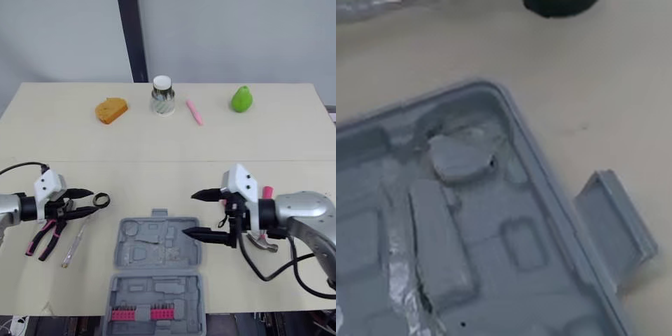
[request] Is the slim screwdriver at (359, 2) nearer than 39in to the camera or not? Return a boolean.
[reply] true
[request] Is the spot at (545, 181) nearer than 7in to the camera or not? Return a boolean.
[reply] false
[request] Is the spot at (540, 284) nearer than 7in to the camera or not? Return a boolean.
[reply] false
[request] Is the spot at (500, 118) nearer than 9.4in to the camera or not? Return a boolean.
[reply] false
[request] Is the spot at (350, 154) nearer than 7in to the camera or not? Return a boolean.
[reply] false
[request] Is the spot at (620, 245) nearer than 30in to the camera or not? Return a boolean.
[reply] true
